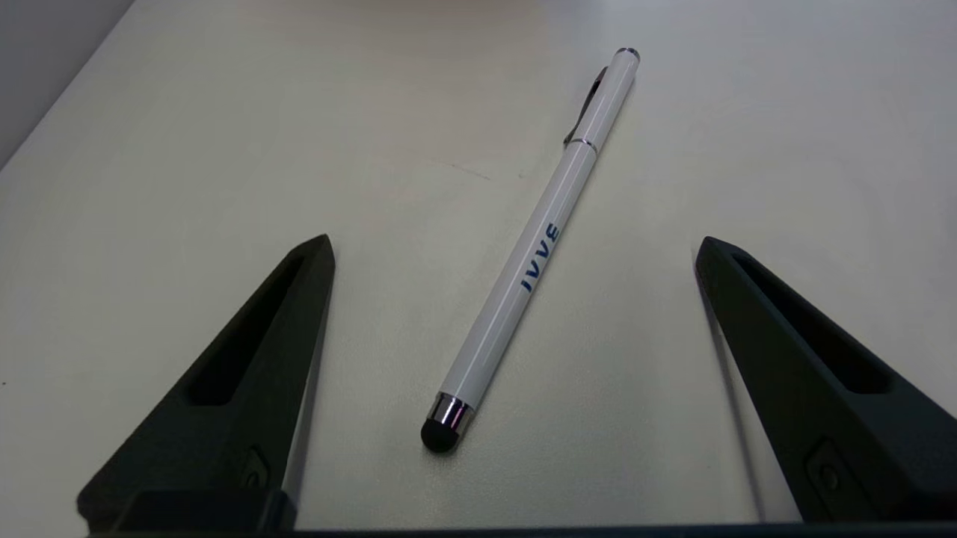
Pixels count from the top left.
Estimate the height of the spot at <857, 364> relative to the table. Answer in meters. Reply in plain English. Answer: It's 0.036 m up.
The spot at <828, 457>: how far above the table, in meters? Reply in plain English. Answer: It's 0.033 m up.
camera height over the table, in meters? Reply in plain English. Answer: It's 0.112 m up.
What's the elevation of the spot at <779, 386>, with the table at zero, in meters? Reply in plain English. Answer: Its height is 0.026 m.
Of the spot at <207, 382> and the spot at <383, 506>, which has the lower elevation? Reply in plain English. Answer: It's the spot at <383, 506>.
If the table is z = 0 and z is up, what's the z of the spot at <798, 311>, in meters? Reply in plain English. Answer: Its height is 0.030 m.
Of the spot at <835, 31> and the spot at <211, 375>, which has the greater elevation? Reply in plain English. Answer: It's the spot at <211, 375>.
